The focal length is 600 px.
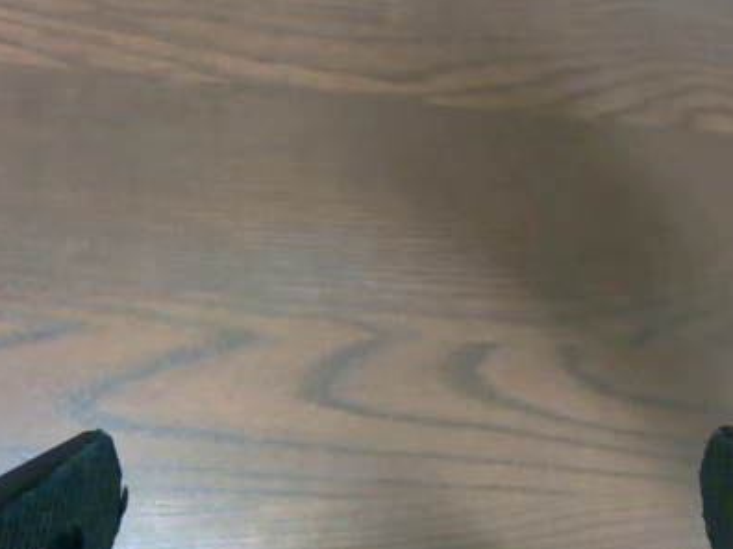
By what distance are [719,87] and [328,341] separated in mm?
385

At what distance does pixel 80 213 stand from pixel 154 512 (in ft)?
0.617

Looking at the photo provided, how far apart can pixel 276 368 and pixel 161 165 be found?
15.5 centimetres

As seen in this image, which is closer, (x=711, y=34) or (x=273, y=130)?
(x=273, y=130)

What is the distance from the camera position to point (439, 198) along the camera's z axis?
42.0 cm

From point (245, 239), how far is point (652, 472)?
1.008 feet

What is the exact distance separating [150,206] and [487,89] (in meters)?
0.256

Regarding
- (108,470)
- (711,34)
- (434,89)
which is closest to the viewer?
(108,470)

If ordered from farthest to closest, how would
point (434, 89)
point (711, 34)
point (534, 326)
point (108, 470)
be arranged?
point (711, 34)
point (434, 89)
point (534, 326)
point (108, 470)

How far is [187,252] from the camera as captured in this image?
15.35 inches

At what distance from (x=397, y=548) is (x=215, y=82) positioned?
32.9 cm

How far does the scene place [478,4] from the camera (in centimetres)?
47.0

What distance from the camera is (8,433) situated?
1.154 ft

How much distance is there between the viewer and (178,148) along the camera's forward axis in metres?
0.408

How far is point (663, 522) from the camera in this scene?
37.9 cm

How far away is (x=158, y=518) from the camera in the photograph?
348mm

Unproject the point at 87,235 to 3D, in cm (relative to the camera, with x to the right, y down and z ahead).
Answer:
(-17.4, -2.5, 38.6)

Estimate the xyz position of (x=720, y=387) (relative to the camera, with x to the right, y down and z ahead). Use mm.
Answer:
(248, 79, 407)

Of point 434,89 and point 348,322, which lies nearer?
point 348,322

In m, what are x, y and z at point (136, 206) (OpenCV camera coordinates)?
(-0.148, -0.044, 0.394)

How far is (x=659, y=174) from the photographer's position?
447 millimetres

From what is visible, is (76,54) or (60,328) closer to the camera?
(60,328)

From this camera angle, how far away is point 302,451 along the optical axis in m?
0.366
